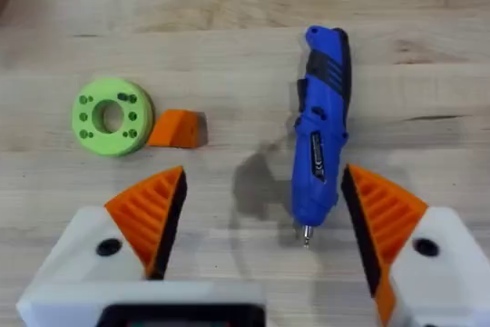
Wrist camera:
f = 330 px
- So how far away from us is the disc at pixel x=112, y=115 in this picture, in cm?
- 38.6 centimetres
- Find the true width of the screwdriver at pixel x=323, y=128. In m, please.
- 0.053 metres
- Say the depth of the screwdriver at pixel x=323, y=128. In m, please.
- 0.327 metres
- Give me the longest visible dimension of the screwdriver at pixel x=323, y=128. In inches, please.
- 7.8 inches
